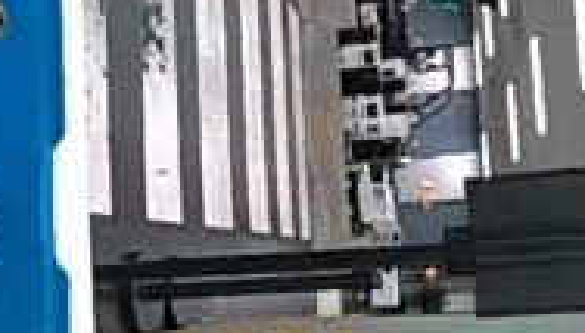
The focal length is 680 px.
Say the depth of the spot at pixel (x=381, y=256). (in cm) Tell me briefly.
Somewhere near 160 centimeters.
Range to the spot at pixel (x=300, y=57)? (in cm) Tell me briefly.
Its depth is about 680 centimeters.
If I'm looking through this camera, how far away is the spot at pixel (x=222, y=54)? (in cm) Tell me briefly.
Somewhere near 401 centimeters.
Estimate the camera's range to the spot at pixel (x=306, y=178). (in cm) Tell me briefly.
The depth is 677 centimeters.
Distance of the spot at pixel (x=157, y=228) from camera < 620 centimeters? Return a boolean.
True
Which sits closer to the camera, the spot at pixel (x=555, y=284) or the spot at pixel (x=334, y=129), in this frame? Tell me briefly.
The spot at pixel (x=555, y=284) is nearer the lens.
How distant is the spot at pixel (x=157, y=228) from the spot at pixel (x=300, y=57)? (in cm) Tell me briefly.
Around 426 centimeters.
